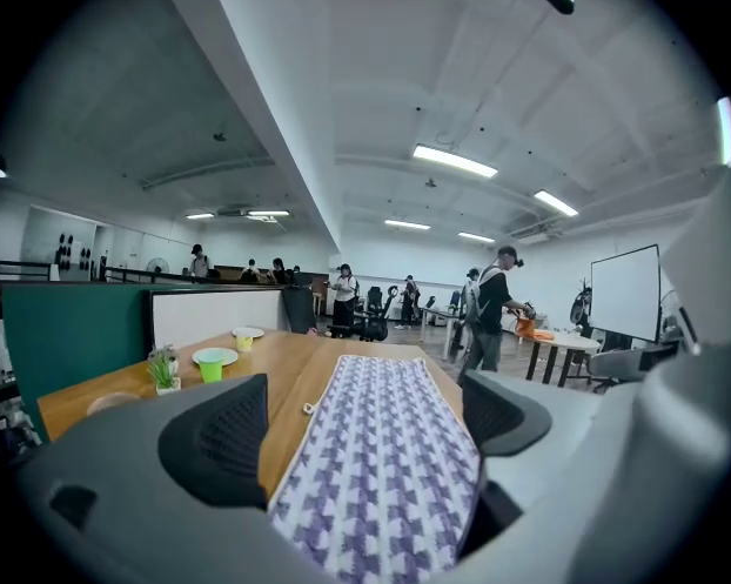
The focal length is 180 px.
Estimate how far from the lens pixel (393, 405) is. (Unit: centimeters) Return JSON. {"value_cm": 40.9}
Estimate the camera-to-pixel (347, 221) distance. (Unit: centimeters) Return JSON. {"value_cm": 521.3}
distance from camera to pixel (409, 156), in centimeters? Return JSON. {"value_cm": 277.6}
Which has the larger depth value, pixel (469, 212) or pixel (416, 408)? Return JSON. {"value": "pixel (469, 212)"}
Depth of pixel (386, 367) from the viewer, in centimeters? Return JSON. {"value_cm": 64.5}
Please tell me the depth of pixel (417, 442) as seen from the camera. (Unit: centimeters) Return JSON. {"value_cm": 28.3}
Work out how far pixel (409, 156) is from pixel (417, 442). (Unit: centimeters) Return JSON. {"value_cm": 384.8}
